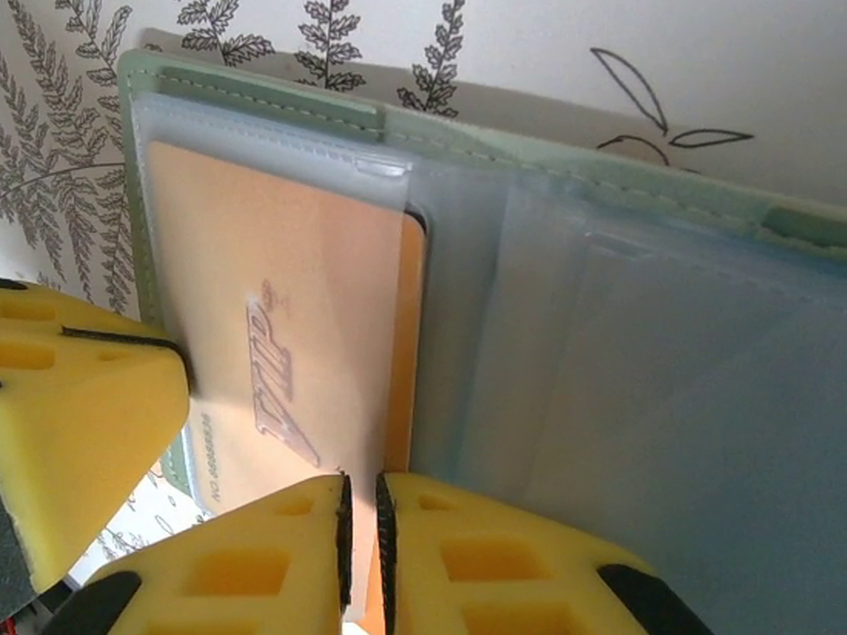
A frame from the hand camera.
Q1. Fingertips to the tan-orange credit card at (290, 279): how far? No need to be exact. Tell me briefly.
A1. Something like 36 mm.

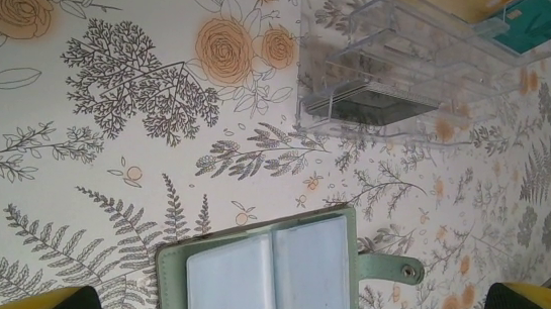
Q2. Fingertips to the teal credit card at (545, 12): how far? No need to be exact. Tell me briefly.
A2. Something like 304 mm.

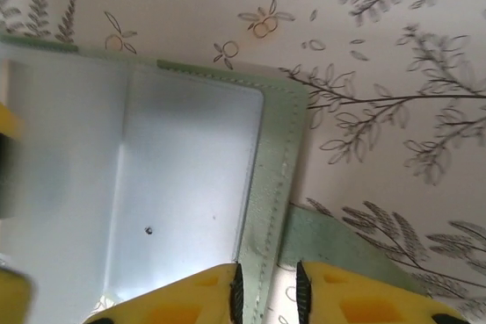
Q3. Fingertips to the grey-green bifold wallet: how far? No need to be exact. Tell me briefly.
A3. Something like 67 mm.

